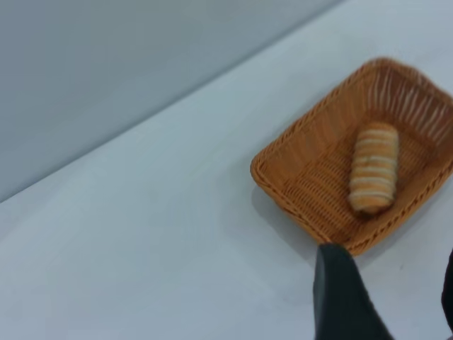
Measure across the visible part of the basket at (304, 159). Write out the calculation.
Real span: about 21.7 cm
Edges: (320, 101), (415, 210)
Span in pixels = sqrt((415 - 320)^2 + (210 - 101)^2) = 145 px
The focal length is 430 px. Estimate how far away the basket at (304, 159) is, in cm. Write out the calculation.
Distance = focal length * real span / span in pixels = 430 * 21.7 / 145 = 64.4 cm
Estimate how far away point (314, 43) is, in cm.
83.9
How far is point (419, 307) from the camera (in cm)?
57.9
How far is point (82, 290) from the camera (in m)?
0.67
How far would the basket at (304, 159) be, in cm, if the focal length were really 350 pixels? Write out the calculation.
Distance = focal length * real span / span in pixels = 350 * 21.7 / 145 = 52.4 cm
